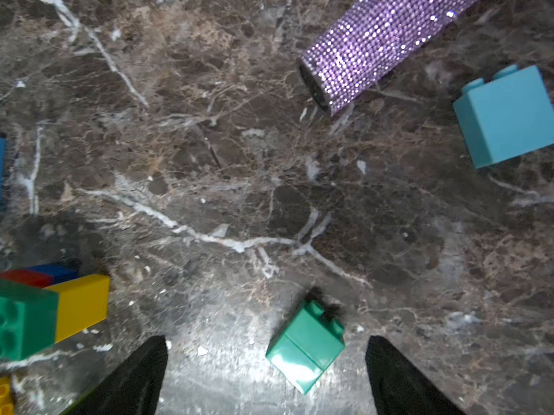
Euclidean distance, fingertips → the glittery purple microphone? Tell me briefly.
14.1 centimetres.
Euclidean distance, fingertips → the small dark green brick at [305, 345]? Tell me briefly.
5.8 centimetres.
Euclidean distance, fingertips → the light blue brick at [507, 115]? Tell me briefly.
16.3 centimetres.
